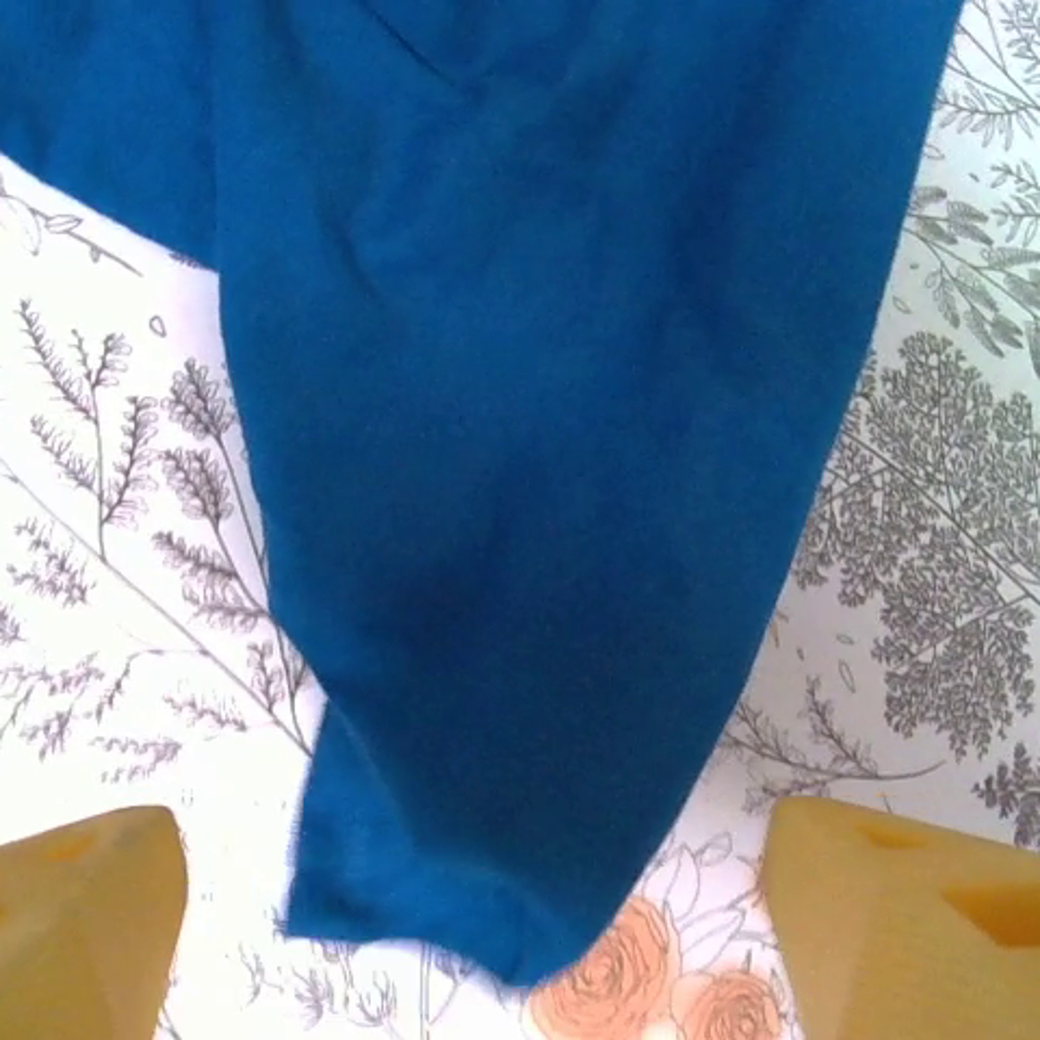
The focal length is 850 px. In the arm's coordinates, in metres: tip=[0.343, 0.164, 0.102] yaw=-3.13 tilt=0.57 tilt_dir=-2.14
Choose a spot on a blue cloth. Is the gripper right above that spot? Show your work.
Blue cloth: pixel (553, 254)
Going straight down, the gripper lands at: (335, 710)
Error right in the picture ≈ 0.047 m
Error up in the picture ≈ 0.095 m
Picture right, in the arm's axes = (cos(yaw), sin(yaw)) = (cos(-3.13), sin(-3.13)) = (-1.000, -0.012)
Picture up, in the arm's axes = (-sin(yaw), cos(yaw)) = (0.012, -1.000)
Move = error right × picture right + error up × picture up = 0.047 × (-1.000, -0.012) + 0.095 × (0.012, -1.000) = (-0.046, -0.096) m
Goal = tip + move = (0.343, 0.164) + (-0.046, -0.096) = (0.297, 0.068) m
Distance to move = √((-0.046)² + (-0.096)²) = 0.106 m
Lined up (within 0.02 m)? 0.106 ≥ 0.02, so no
